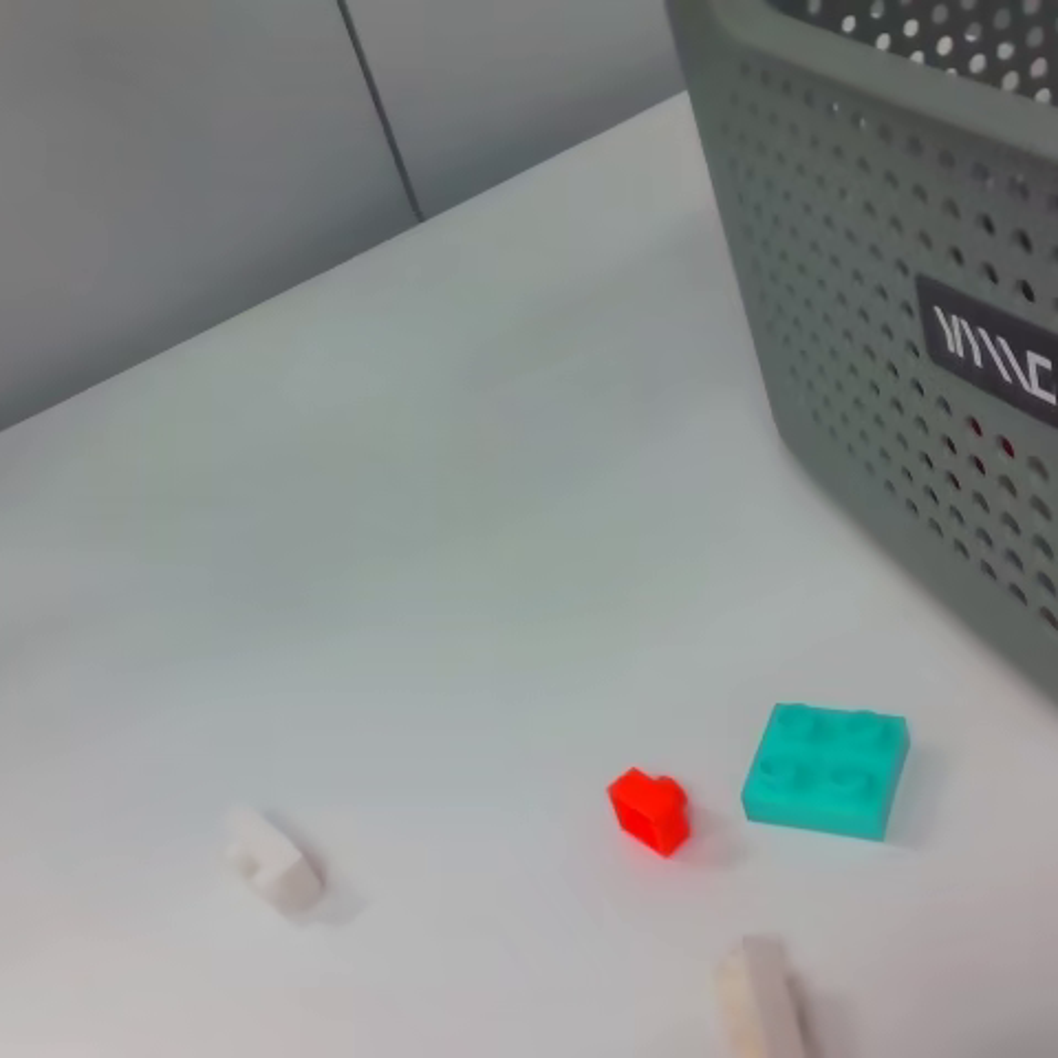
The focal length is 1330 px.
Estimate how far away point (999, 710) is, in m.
0.33
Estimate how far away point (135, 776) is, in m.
0.43
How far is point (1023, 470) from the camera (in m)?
0.28
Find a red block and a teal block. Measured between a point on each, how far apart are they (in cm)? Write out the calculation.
Red block: pixel (649, 805), depth ≈ 32.3 cm
Teal block: pixel (825, 772), depth ≈ 31.8 cm
Gap in the image plane ≈ 4.1 cm
Depth gap = 32.3 - 31.8 = 0.5 cm
Straight-line distance = √(gap in the image plane² + depth gap²) = √(4.1² + 0.5²) = 4.1 cm
